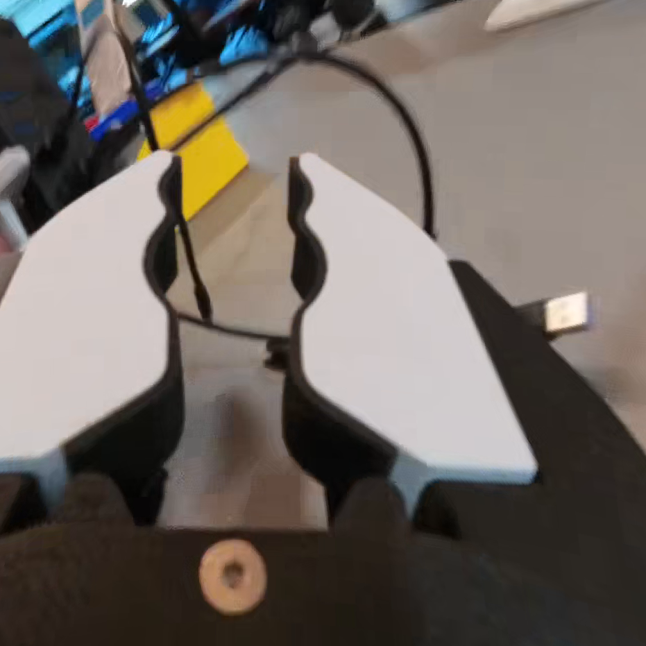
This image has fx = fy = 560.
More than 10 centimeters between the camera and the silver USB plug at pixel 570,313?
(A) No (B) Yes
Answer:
(B) Yes
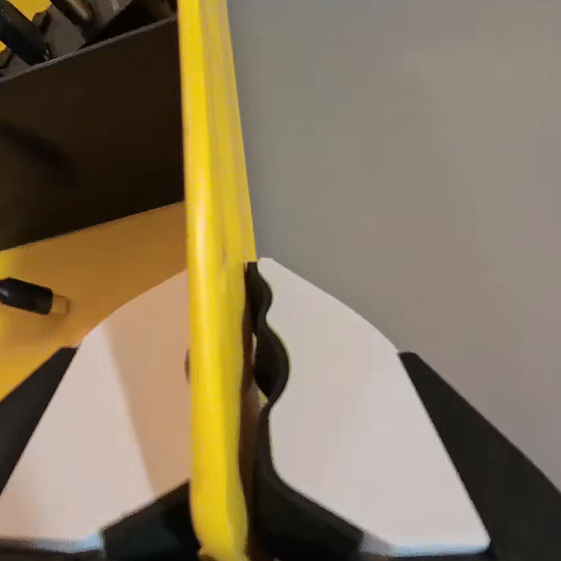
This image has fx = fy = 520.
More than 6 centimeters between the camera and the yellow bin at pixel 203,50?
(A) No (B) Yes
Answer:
(B) Yes
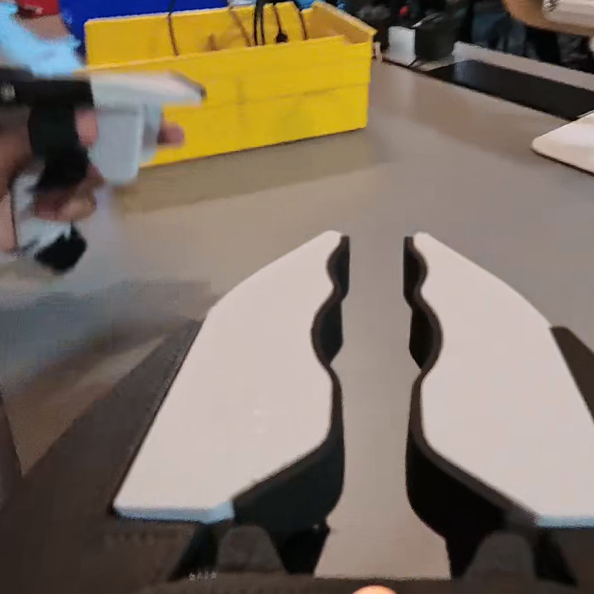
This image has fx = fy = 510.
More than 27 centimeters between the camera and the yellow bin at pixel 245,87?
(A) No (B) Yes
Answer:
(B) Yes
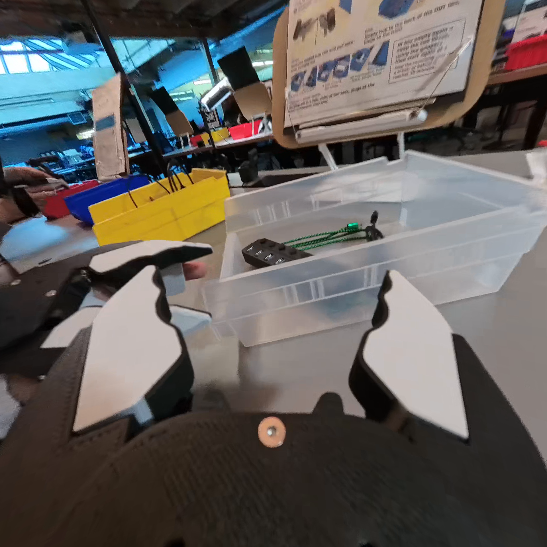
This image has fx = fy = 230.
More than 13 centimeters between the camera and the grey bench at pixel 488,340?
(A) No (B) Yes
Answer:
(B) Yes
